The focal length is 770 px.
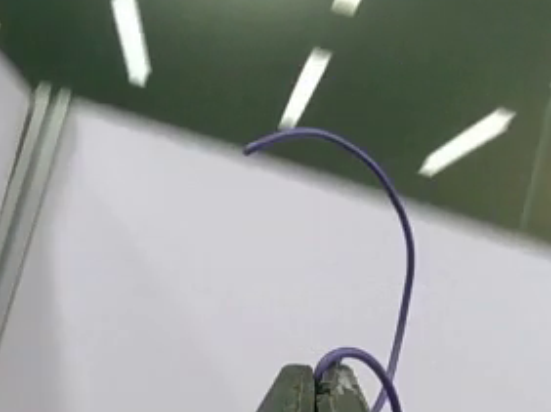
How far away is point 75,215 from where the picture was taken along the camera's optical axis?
2.661 feet

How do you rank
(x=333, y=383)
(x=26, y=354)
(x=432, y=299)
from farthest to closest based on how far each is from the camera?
(x=432, y=299), (x=26, y=354), (x=333, y=383)

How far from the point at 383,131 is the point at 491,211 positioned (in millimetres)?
476

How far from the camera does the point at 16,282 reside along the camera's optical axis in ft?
2.618

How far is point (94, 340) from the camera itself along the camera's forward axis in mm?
796

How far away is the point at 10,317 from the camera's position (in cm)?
79.3

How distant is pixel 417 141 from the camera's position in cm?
254.0

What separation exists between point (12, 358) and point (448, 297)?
1.549 ft

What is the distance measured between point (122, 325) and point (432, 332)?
0.339 m

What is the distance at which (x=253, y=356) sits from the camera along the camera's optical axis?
0.810 metres

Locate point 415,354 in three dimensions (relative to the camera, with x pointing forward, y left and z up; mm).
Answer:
(833, -155, -165)

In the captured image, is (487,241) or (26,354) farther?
(487,241)

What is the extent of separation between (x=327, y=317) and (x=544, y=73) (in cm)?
172.9

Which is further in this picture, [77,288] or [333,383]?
[77,288]

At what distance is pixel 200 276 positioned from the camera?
815 mm

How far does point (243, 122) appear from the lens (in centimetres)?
262.9

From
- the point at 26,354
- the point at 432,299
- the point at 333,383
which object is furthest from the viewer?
the point at 432,299

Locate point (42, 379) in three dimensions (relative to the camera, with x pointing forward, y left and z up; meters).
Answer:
(0.787, 0.241, -0.180)

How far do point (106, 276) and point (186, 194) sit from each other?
12.0cm

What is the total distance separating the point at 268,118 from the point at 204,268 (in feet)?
5.951

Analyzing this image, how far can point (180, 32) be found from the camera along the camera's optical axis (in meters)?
2.485

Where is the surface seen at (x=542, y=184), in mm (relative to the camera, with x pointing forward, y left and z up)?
(2431, -858, 68)

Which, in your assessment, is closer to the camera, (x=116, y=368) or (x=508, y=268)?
(x=116, y=368)
